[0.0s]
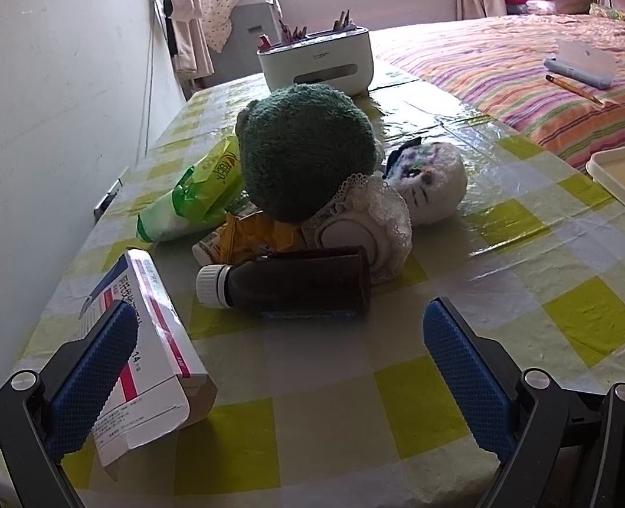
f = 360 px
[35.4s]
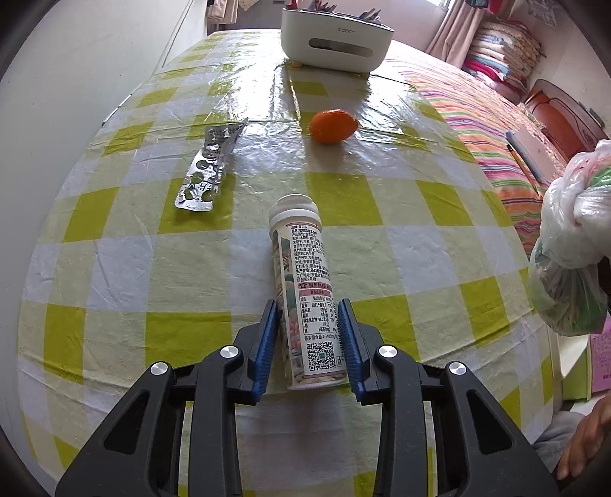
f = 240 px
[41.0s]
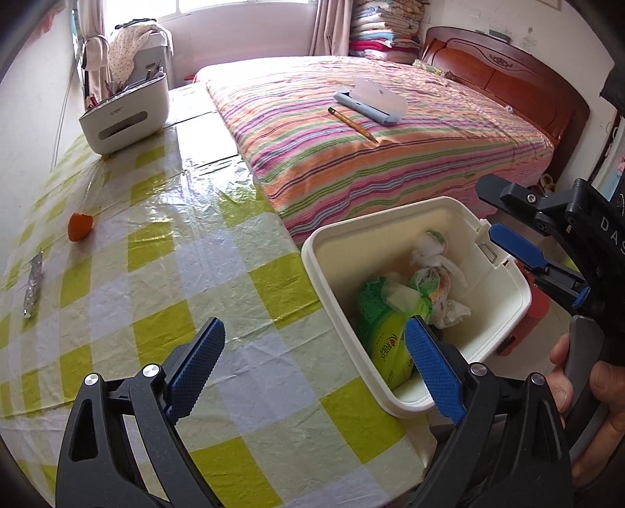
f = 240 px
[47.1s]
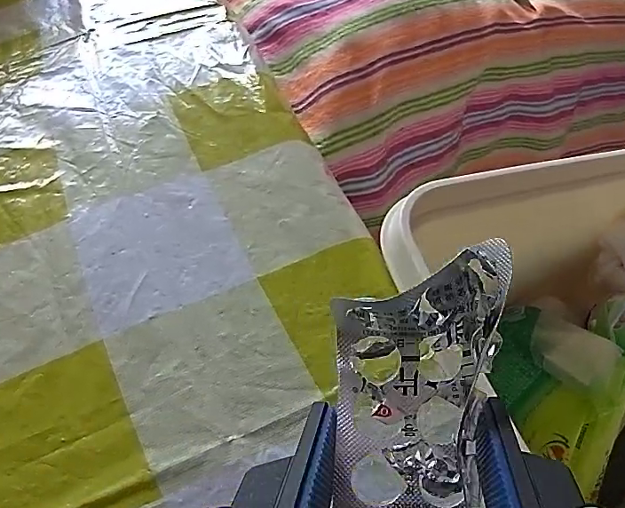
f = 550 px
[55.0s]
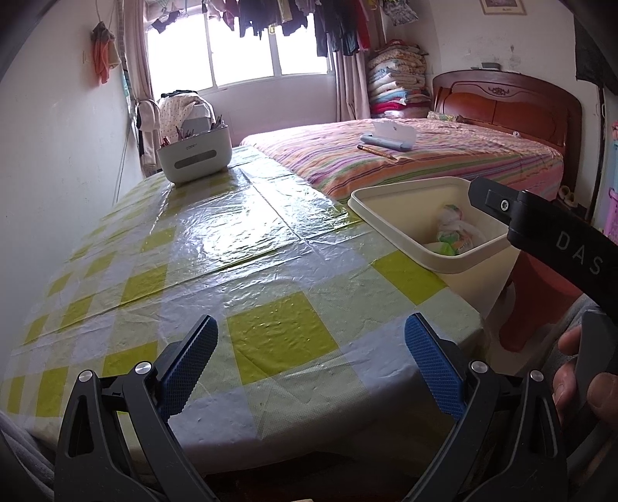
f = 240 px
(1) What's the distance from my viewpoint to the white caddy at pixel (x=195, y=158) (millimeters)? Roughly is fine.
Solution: 515 mm
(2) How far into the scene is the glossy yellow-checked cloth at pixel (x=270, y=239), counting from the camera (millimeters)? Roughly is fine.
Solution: 234 mm
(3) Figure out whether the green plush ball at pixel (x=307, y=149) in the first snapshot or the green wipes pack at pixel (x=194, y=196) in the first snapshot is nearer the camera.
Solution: The green plush ball
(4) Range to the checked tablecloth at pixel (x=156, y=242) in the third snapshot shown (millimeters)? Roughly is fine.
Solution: 206 mm
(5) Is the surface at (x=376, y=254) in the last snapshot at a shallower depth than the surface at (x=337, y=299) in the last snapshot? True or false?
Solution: False
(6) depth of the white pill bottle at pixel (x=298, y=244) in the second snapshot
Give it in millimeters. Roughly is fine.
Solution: 125 mm
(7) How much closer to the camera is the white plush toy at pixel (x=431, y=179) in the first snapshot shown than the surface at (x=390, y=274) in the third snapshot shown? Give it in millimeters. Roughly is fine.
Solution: 43 mm
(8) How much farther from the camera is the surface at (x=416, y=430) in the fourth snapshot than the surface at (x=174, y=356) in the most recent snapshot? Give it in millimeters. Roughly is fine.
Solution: 38 mm
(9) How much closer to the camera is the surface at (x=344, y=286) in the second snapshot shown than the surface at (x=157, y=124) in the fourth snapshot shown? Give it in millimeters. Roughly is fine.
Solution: 87 mm
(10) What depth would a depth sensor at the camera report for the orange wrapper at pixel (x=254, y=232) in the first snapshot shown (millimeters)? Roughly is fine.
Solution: 264 mm
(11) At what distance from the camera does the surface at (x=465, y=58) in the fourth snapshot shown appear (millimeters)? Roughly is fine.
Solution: 317 mm
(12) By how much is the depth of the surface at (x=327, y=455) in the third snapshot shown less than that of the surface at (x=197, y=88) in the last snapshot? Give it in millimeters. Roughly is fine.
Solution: 1876 mm
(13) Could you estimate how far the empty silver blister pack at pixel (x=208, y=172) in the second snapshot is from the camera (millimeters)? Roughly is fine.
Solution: 169 mm
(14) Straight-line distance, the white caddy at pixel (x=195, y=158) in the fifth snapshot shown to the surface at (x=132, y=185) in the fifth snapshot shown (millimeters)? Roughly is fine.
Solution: 1059 mm
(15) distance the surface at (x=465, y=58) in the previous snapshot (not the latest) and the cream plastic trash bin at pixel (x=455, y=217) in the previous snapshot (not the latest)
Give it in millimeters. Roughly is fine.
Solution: 154 mm
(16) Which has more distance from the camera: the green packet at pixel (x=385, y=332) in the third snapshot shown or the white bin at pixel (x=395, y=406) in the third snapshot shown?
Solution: The green packet
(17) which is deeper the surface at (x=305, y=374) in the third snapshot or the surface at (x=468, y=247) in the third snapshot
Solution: The surface at (x=468, y=247) in the third snapshot
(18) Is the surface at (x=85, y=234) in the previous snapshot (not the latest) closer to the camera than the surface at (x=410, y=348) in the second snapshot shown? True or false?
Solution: False
